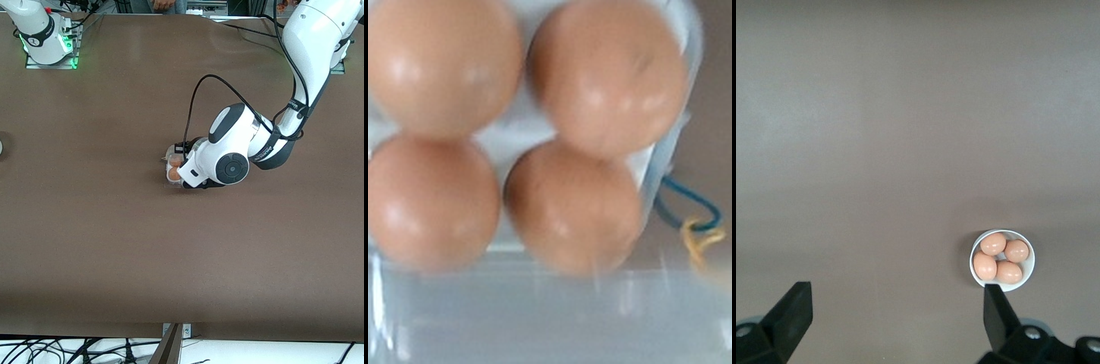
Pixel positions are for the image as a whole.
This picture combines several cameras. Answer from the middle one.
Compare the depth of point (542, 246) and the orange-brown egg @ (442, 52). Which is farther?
Point (542, 246).
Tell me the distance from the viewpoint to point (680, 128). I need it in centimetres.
27.1 centimetres.
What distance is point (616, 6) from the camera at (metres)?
0.191 metres.
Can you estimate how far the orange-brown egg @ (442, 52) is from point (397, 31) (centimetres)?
1.2 centimetres.
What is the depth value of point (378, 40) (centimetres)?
17.3 centimetres.
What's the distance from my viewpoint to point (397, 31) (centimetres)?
17.1 centimetres.
